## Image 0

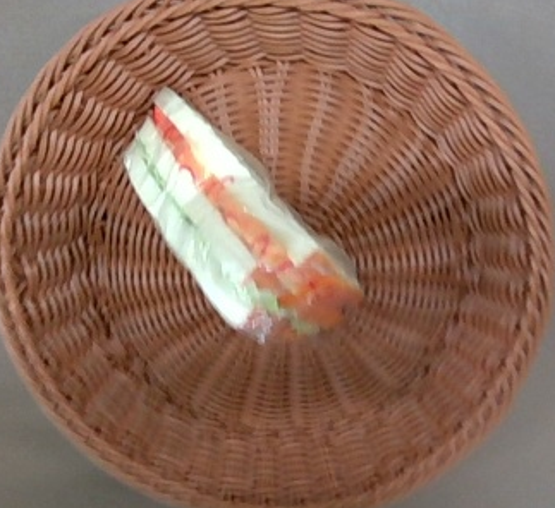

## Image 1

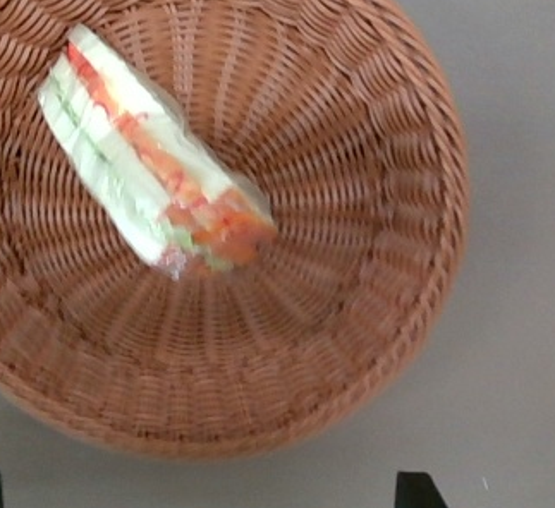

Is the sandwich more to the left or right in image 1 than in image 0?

Left.

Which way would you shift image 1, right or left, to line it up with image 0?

Right.

